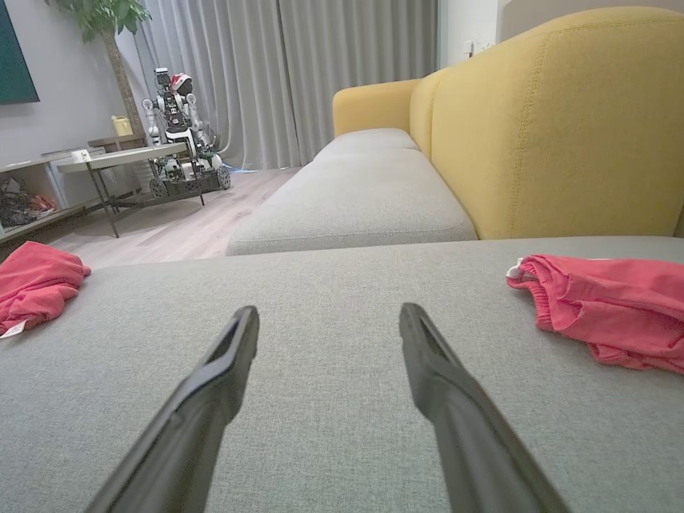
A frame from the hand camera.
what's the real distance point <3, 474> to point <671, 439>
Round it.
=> About 48 cm
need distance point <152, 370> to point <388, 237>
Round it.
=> About 53 cm
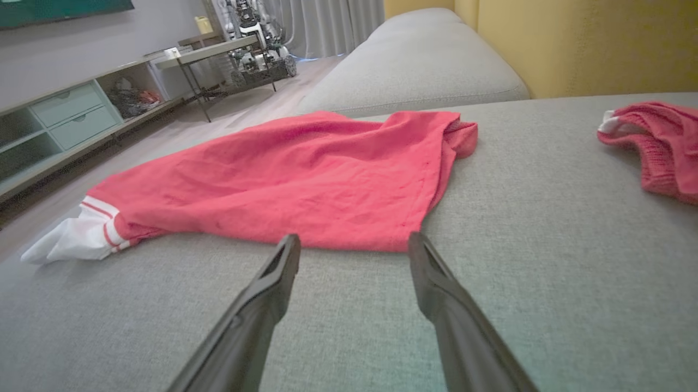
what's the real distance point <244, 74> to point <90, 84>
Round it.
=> About 133 cm
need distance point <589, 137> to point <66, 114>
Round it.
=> About 254 cm
